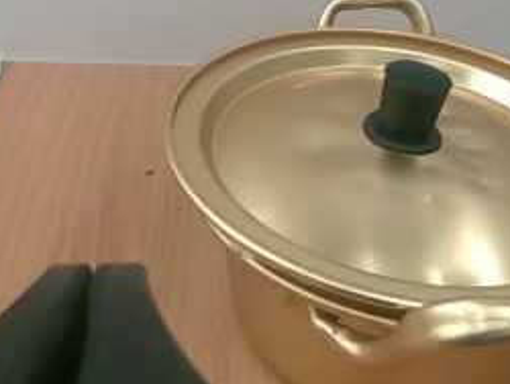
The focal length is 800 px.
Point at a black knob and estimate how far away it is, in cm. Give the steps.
Pixel: (415, 88)
Edge pixels: (399, 152), (414, 62)
Size in the image = √((414 − 399)² + (152 − 62)²) = 91 px
Actual size ≈ 3.2 cm
Distance from the camera = focal length × actual size ÷ size in the image = 800 × 3.2 ÷ 91 = 28.1 cm
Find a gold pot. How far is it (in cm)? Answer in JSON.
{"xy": [437, 250], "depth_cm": 23.8}
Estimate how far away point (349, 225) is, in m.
0.246
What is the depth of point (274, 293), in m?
0.248
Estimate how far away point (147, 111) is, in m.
0.451
